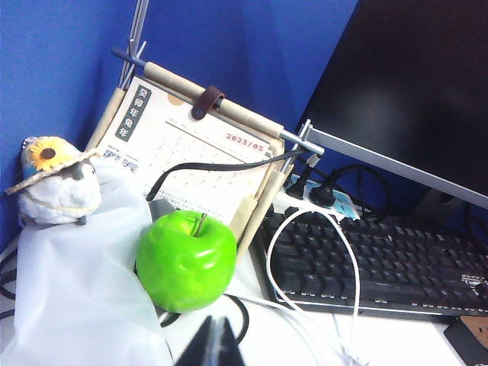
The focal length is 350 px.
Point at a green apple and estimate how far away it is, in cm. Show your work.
Position in the image: (185, 261)
Opposite edges: (181, 312), (190, 211)
Apparent span = √((190 - 181)² + (312 - 211)²) = 101 px
Actual span ≈ 8.1 cm
Distance = focal length × actual span / apparent span = 350 × 8.1 / 101 = 28.1 cm
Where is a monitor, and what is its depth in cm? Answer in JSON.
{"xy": [399, 102], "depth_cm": 40.0}
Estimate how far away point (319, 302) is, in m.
0.357
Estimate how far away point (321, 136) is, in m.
0.413
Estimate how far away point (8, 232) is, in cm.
28.0
